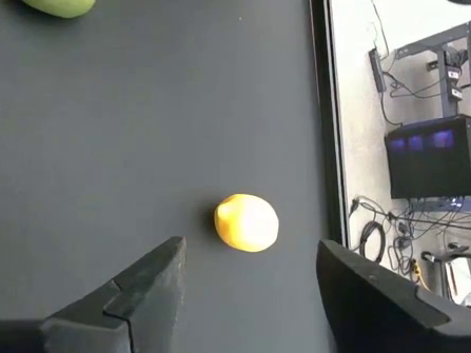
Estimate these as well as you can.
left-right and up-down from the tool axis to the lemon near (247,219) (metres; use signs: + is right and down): (0.01, 0.07)
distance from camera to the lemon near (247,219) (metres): 0.31
